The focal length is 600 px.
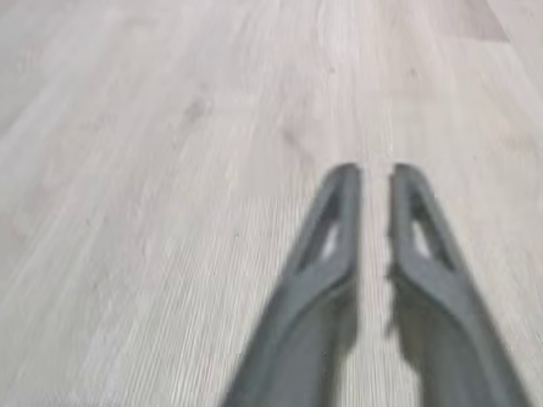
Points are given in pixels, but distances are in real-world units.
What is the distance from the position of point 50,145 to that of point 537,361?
2.423 feet

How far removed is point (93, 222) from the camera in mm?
829

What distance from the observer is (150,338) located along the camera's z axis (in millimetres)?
696

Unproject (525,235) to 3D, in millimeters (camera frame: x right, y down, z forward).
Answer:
(349, 49, 796)

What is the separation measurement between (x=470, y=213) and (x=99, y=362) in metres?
0.498

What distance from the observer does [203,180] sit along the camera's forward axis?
0.890 metres

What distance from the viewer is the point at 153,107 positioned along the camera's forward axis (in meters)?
1.034

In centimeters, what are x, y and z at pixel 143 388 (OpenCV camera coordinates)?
(-12.2, 17.8, 65.1)

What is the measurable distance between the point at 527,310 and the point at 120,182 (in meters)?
0.571

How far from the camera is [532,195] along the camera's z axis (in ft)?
2.819

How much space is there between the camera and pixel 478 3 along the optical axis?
1.430 meters

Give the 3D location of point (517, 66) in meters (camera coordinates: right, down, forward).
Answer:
(0.517, -0.287, 1.173)

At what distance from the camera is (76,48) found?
1.190 meters

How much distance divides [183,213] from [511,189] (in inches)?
18.92

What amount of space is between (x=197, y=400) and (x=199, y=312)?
4.15 inches

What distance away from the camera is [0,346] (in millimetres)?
694

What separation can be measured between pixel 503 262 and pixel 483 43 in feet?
2.268

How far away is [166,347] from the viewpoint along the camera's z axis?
686mm
